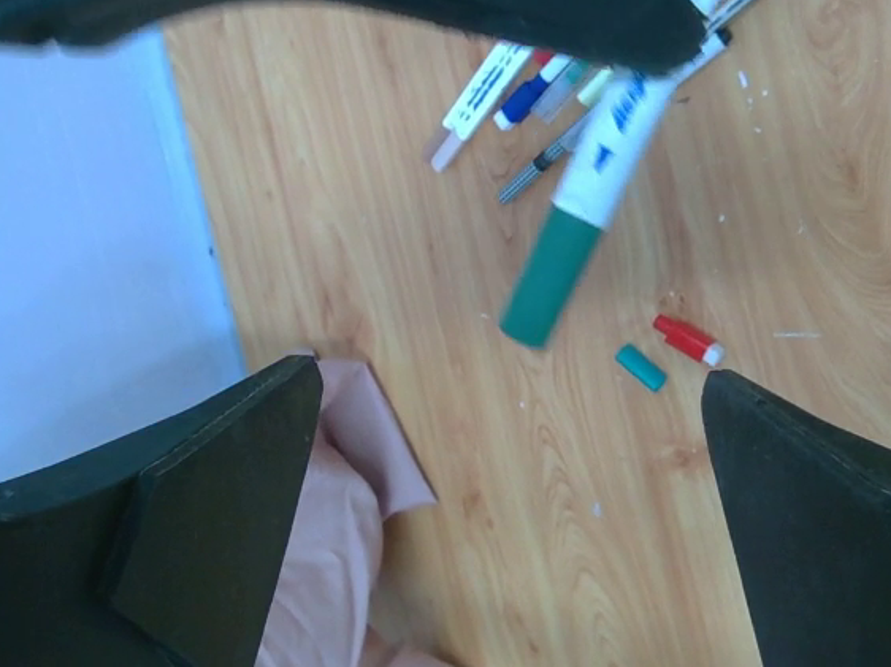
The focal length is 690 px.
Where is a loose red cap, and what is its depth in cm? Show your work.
Location: (687, 341)
Edges: (655, 319), (721, 360)
Size in the image = sqrt((721 - 655)^2 + (360 - 319)^2) = 78 px
Physical size ≈ 4.2 cm
Depth = focal length * physical size / size in the image = 690 * 4.2 / 78 = 37.2 cm
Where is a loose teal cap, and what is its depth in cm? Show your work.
Location: (639, 368)
Edges: (620, 348), (661, 386)
Size in the image = sqrt((661 - 620)^2 + (386 - 348)^2) = 56 px
Physical size ≈ 3.1 cm
Depth = focal length * physical size / size in the image = 690 * 3.1 / 56 = 38.2 cm
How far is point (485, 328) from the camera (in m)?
0.467
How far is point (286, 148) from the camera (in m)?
0.550
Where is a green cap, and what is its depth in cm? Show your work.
Location: (554, 268)
Edges: (517, 341), (577, 219)
Size in the image = sqrt((577 - 517)^2 + (341 - 219)^2) = 136 px
Physical size ≈ 3.0 cm
Depth = focal length * physical size / size in the image = 690 * 3.0 / 136 = 15.2 cm
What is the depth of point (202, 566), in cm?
9.6
